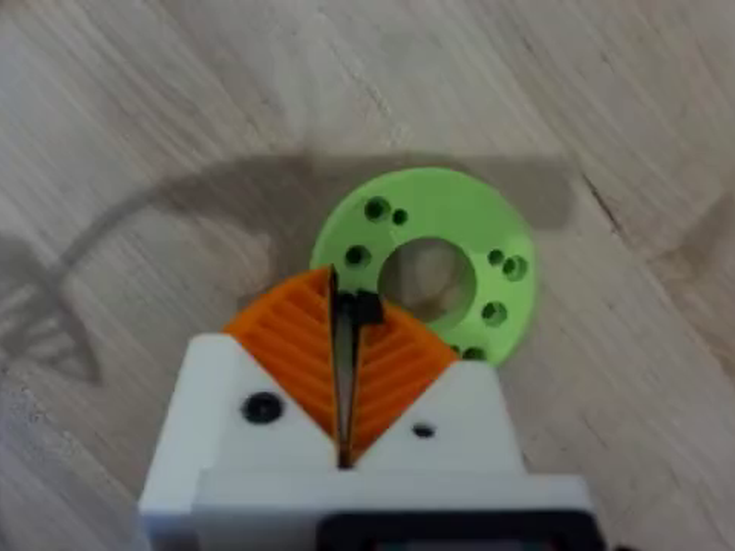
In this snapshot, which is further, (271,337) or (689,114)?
(689,114)

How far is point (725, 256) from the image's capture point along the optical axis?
24.9cm

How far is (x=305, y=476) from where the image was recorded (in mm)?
109

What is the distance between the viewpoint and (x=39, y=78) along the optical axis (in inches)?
7.83

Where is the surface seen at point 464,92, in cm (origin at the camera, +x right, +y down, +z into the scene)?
(3.8, -7.2, 22.2)

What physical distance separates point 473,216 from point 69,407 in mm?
174

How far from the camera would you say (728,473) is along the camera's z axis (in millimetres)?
264

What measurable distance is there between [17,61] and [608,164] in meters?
0.233

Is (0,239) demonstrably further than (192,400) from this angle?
Yes

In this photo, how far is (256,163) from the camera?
215mm

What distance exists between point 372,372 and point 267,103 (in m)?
0.115

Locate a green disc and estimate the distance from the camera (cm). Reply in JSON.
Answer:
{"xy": [427, 276], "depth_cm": 22.8}

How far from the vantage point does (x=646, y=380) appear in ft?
0.827

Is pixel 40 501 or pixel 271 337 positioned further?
pixel 40 501

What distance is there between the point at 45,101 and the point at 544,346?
221 mm

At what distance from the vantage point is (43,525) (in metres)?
0.223

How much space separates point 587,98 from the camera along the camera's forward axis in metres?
0.230

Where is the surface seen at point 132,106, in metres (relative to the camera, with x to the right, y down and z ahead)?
(-0.089, -0.064, 0.205)
